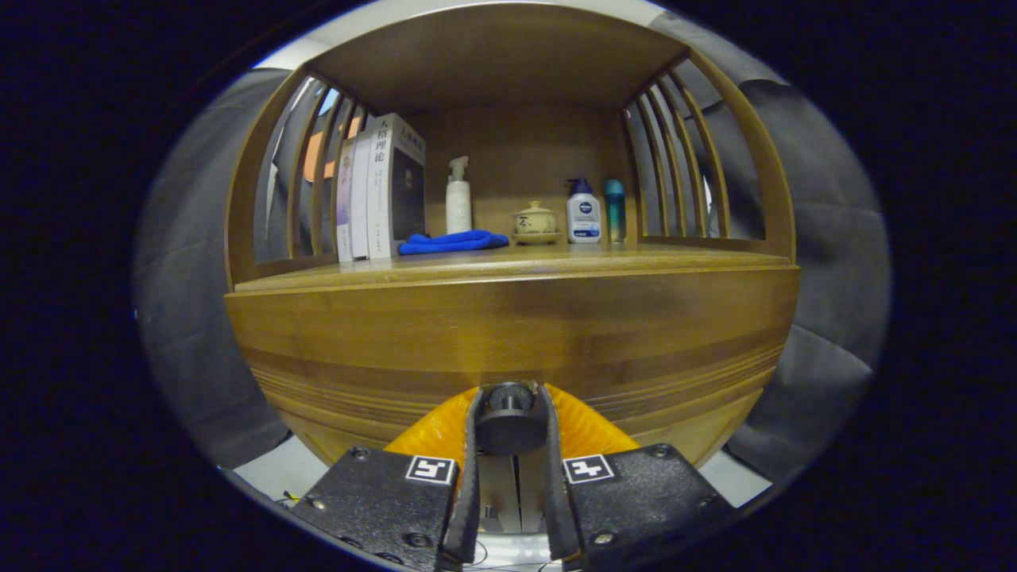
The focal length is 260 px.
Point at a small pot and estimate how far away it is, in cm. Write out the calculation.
Position in the image: (535, 219)
Opposite edges: (514, 218), (555, 216)
Size in the image = √((555 - 514)² + (218 - 216)²) = 41 px
Real size ≈ 6.5 cm
Distance = focal length · real size / size in the image = 260 · 6.5 / 41 = 41.2 cm
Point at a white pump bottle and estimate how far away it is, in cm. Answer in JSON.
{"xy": [457, 191], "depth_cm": 40.3}
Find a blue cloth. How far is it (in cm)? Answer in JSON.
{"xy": [474, 239], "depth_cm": 33.2}
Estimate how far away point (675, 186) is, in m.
0.30
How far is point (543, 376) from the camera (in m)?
0.13
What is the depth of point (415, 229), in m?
0.40
